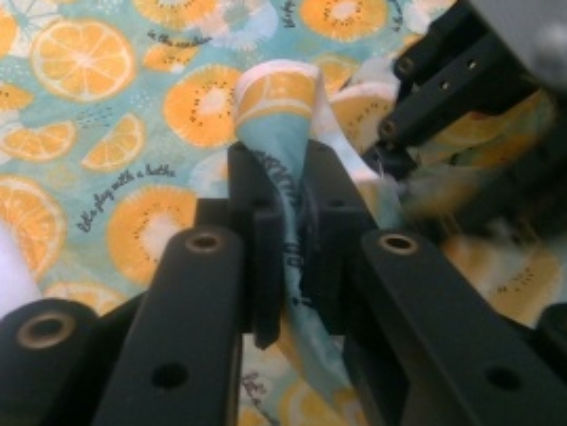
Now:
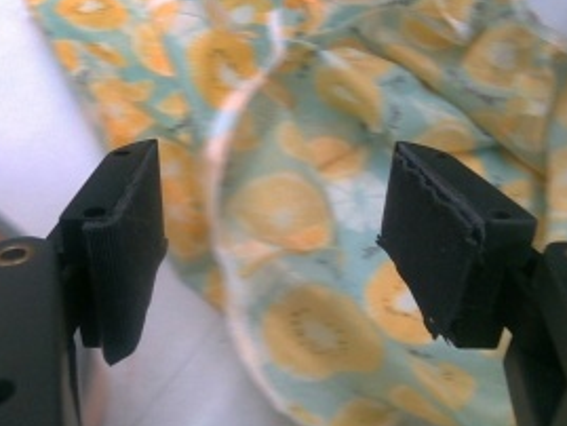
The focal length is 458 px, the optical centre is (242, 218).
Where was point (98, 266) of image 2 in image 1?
on the gripper
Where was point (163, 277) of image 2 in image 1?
hidden
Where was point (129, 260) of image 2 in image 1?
on the gripper
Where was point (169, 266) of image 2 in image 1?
hidden
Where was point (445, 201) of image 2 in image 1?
on the gripper
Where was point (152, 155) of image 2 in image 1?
on the gripper
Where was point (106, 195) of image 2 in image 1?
on the gripper
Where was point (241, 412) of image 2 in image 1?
out of view
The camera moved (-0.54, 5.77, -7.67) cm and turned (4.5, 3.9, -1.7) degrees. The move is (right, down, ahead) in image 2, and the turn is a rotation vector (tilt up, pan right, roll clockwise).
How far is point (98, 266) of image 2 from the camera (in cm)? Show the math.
Match in image 1: it moves with the camera, so can't triangulate
Estimated depth: about 7.9 cm
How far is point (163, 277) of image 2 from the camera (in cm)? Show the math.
Match in image 1: hidden, so can't triangulate
Estimated depth: about 23.5 cm
